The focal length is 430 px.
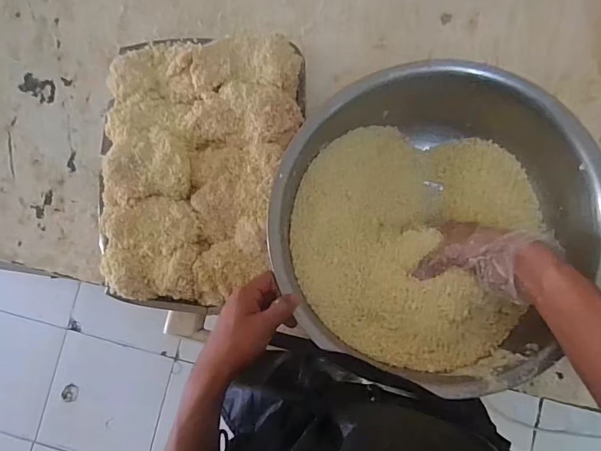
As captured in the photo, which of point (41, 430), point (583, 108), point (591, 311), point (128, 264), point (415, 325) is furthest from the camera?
point (41, 430)

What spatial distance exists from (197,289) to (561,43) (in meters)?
0.63

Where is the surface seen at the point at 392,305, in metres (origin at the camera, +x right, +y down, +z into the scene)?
(0.111, 0.098, 0.515)

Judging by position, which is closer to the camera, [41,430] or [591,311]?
[591,311]

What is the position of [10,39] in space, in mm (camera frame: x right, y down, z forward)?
(-461, -291, 703)

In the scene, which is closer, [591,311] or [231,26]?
[591,311]

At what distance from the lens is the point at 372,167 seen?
0.60 m

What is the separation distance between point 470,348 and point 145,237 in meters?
0.44

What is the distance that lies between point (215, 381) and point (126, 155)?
1.120 ft

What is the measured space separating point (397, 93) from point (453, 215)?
24.9 centimetres

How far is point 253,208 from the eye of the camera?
1.866ft

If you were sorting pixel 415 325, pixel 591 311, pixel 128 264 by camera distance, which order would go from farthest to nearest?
pixel 128 264 → pixel 415 325 → pixel 591 311

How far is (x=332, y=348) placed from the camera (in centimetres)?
46.9

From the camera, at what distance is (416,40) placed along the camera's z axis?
682mm

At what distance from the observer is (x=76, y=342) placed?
147.6cm

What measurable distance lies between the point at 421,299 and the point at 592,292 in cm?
16.8

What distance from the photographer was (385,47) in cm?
68.2

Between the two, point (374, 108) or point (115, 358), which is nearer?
point (374, 108)

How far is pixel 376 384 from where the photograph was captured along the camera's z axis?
1.493ft

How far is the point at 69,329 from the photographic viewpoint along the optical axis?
1488 mm

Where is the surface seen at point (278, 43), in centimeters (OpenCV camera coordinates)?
(-3.1, -23.9, 60.0)

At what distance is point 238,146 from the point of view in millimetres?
602

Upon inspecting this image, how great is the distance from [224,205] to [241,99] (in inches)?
5.69
